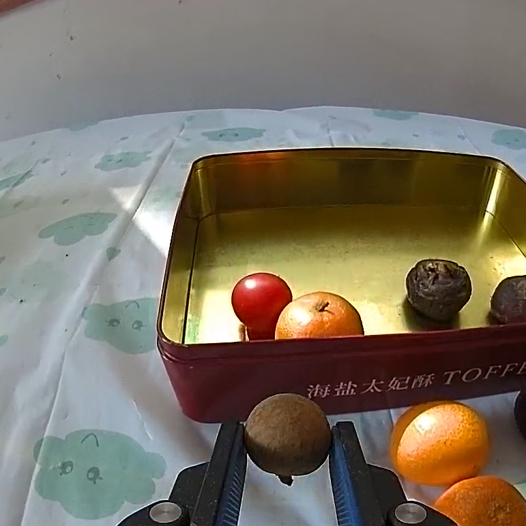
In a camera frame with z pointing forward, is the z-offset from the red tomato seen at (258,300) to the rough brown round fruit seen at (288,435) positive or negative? negative
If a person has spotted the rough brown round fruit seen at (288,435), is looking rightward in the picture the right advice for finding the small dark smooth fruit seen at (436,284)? yes
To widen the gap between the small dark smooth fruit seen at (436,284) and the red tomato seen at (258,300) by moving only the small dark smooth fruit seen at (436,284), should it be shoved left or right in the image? right
